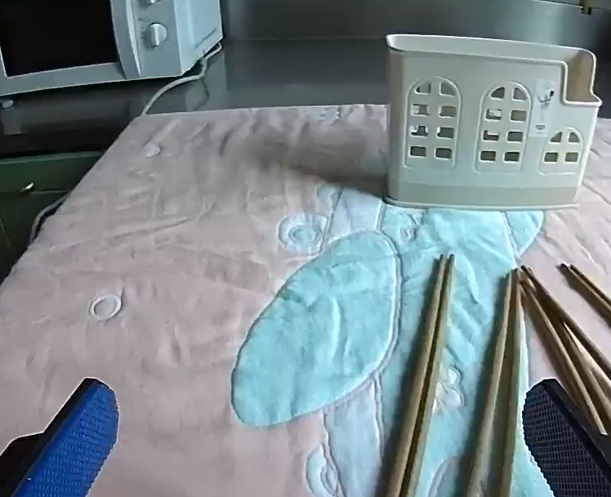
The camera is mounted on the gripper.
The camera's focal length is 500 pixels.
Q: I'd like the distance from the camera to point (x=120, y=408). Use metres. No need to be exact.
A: Depth: 0.28 metres.
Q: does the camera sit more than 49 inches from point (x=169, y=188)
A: no
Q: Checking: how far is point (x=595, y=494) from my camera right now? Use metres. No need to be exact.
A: Its depth is about 0.07 metres.
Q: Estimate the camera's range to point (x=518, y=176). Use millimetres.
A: It's about 426 millimetres away.
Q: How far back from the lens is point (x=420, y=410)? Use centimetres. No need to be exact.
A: Approximately 27 centimetres.
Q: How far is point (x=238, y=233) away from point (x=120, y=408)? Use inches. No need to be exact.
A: roughly 7 inches
